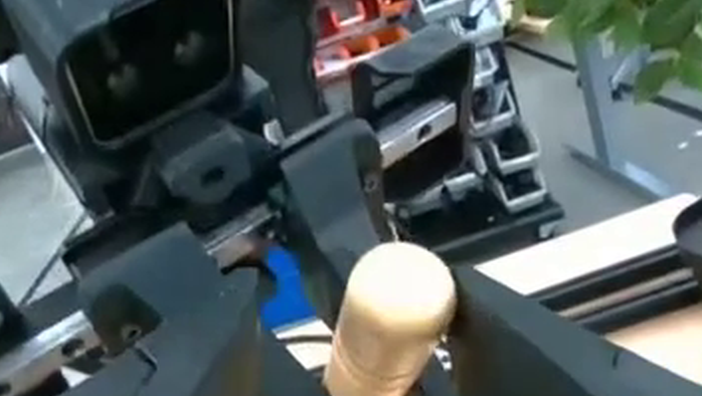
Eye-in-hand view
Operator: Given the spot at pixel (478,275) and the spot at pixel (587,50), return the one closer to the camera.
Robot: the spot at pixel (478,275)
Operator: I'm trying to figure out how much farther back the spot at pixel (695,120) is than the spot at pixel (96,299). Any idea?
Robot: 281.5 centimeters
Operator: how far away is the spot at pixel (299,207) from the camera in this shot
Robot: 16.3 centimeters
Operator: Depth estimate for the spot at pixel (277,373), please.
Robot: 13.9 centimeters
